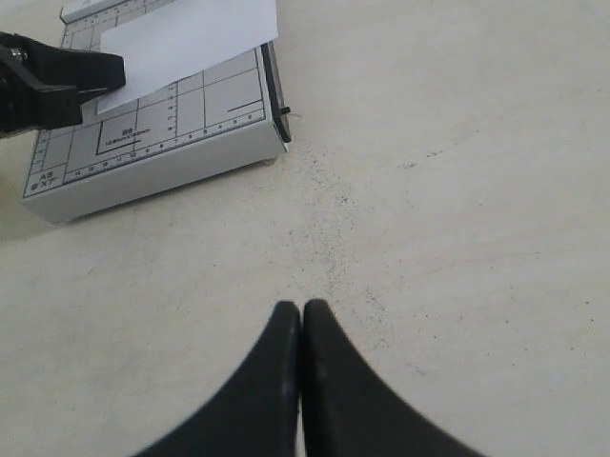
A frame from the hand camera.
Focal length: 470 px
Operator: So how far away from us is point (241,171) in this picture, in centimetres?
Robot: 31.8 centimetres
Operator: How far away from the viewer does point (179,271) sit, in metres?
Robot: 0.288 metres
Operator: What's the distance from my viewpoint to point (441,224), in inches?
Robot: 10.0 inches
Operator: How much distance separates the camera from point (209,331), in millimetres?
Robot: 261 millimetres
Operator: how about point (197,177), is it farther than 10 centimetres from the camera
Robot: yes
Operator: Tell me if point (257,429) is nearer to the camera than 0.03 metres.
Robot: no
